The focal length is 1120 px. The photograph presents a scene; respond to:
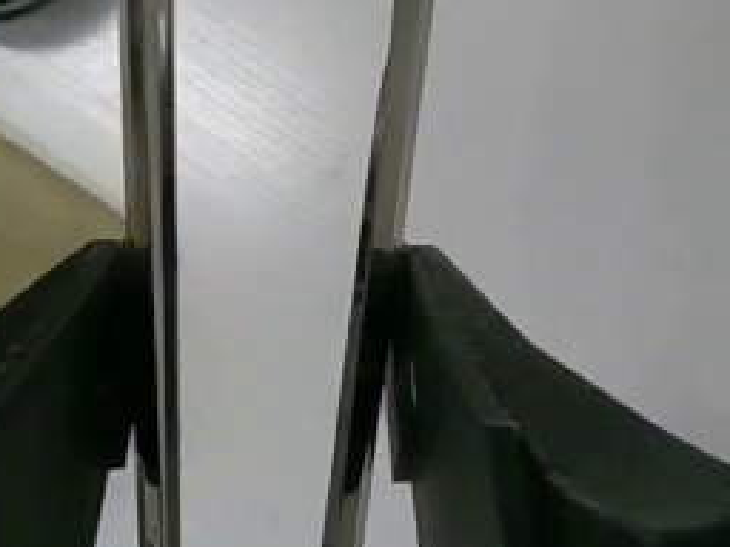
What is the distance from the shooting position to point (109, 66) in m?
0.361

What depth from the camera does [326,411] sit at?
0.354m

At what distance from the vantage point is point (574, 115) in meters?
0.345

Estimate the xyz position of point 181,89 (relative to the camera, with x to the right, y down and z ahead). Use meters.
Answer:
(-0.060, -0.060, 0.358)

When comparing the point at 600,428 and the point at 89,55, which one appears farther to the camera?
the point at 89,55

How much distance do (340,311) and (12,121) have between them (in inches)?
4.97

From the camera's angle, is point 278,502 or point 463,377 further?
point 278,502

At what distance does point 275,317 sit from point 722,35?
6.40 inches

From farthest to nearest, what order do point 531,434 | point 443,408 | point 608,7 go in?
point 608,7 > point 443,408 > point 531,434

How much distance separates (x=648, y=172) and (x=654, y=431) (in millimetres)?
264

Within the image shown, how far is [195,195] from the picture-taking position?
358 mm

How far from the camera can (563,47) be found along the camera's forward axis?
345 mm

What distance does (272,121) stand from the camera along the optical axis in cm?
35.5

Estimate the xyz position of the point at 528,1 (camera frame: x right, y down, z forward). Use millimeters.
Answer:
(51, -85, 346)

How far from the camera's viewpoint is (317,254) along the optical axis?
354 mm

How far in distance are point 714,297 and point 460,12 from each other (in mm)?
115

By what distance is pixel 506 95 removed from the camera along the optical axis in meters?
0.347

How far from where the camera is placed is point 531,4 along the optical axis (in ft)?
1.134

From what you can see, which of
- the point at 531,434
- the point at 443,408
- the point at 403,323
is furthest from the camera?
the point at 403,323

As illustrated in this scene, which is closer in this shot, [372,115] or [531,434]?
[531,434]

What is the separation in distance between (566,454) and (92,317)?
0.210 ft

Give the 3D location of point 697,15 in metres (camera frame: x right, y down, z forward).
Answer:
(0.101, -0.079, 0.340)

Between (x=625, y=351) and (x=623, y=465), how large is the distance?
0.269 metres
